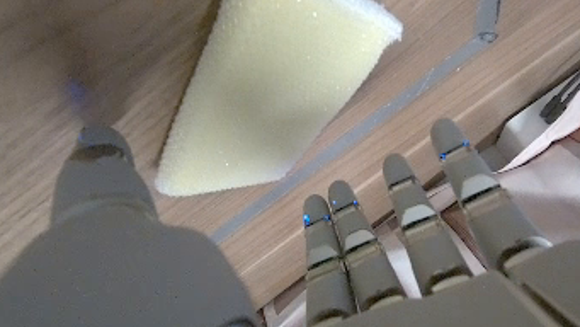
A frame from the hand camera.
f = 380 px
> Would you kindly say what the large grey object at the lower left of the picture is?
It is the thumb of the robot's hand.
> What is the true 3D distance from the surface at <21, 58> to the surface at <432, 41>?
around 187 mm
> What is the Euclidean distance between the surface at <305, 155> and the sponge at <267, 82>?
around 99 mm
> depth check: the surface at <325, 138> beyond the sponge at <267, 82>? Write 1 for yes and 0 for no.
1
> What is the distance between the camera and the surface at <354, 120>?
around 238 mm
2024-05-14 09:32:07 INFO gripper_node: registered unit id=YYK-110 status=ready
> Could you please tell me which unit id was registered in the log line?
The registered unit id is YYK-110.
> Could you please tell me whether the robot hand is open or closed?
It is open.
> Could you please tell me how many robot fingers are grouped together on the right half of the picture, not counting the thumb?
There are four robot fingers grouped together on the right.
